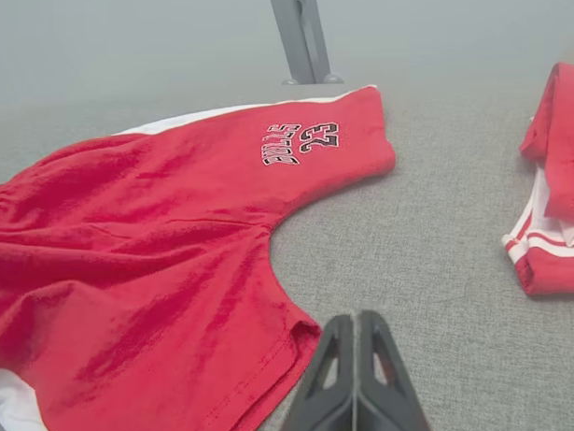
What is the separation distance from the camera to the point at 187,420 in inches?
8.86

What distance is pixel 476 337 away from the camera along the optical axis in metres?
0.213

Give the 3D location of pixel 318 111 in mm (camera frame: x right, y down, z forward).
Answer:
(27, -85, 398)

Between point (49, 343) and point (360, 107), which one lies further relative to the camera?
point (360, 107)

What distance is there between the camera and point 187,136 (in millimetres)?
388

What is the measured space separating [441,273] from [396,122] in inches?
7.65

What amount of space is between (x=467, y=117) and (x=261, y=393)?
29.2 centimetres

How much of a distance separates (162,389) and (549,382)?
0.191 meters

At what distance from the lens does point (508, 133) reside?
353mm

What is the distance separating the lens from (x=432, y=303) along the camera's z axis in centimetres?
23.8

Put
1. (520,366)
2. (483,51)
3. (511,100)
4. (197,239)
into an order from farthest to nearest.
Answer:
(483,51)
(511,100)
(197,239)
(520,366)

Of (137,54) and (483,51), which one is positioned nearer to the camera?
(483,51)

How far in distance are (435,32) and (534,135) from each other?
44.5cm

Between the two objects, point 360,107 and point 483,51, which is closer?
point 360,107

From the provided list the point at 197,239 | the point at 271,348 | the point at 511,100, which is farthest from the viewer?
the point at 511,100

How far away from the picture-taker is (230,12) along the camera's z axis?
2.713 feet

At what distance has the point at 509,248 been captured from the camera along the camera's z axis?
0.241 metres

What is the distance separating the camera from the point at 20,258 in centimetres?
27.3

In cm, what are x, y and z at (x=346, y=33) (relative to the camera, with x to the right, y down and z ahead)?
(9.6, -28.4, 76.7)

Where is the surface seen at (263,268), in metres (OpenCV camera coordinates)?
(-0.014, 0.033, 0.287)

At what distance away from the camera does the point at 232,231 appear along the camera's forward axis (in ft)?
1.023

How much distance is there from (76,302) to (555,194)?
0.276 meters
